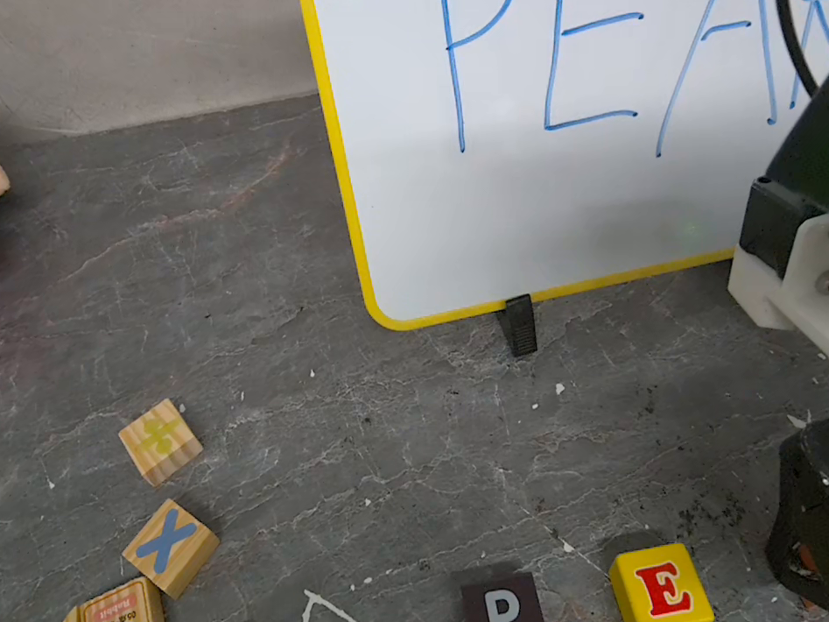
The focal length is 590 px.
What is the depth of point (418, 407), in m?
0.306
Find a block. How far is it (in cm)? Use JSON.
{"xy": [656, 584], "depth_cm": 23.0}
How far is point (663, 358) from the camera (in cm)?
30.8
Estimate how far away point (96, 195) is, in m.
0.430
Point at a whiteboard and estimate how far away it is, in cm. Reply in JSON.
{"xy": [569, 183], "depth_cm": 28.6}
